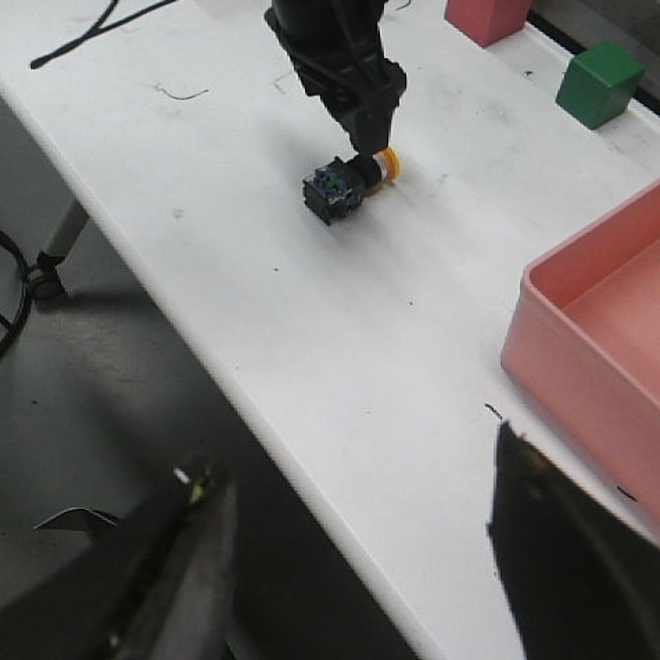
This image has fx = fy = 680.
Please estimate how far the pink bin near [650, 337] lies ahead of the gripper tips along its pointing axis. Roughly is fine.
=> ~37 centimetres
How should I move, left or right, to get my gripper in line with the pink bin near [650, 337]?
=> Right
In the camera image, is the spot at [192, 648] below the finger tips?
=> Yes
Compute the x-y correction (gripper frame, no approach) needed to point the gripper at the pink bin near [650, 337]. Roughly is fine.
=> Right by 22 centimetres, then down by 12 centimetres
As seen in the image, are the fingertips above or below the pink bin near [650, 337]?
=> Below
